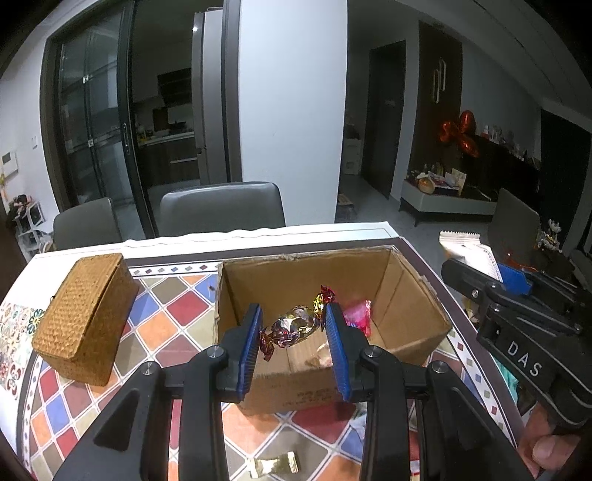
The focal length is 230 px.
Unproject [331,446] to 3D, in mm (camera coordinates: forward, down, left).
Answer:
(206, 245, -48)

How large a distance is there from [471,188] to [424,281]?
9.796 ft

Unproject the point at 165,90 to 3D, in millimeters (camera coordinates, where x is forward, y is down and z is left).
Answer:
(2291, -2334, 1856)

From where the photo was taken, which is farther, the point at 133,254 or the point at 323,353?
the point at 133,254

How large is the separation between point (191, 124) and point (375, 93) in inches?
107.18

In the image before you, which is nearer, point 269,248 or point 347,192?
point 269,248

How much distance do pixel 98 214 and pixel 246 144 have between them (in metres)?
0.844

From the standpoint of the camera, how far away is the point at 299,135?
1159mm

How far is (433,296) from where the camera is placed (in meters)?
0.218

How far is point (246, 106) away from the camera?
101.7 cm

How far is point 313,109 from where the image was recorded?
107.9cm

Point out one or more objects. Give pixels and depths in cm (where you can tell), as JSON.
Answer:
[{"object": "white pillar", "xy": [292, 93], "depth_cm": 100.6}, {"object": "open cardboard box", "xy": [407, 322], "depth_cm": 26.7}, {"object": "candy", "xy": [296, 326], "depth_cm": 11.3}, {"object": "wicker box", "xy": [85, 315]}]

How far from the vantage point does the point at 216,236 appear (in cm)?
58.6

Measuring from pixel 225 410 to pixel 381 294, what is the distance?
0.287 m

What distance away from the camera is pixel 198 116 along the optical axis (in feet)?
3.926

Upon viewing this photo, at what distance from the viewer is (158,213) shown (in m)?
2.220

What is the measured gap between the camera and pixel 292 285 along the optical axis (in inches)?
11.77

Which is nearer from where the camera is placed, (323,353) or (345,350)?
(345,350)
